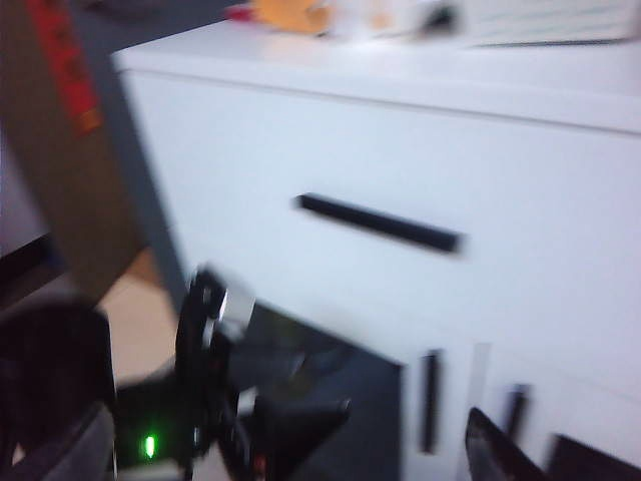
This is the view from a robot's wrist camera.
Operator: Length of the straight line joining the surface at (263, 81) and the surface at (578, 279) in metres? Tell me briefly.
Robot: Roughly 0.272 m in a straight line.
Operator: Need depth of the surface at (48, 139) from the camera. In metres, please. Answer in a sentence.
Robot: That's 1.510 m.
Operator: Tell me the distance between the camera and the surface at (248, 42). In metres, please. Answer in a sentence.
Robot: I'd estimate 0.431 m.
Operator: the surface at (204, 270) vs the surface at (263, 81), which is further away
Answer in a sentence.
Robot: My answer is the surface at (263, 81).
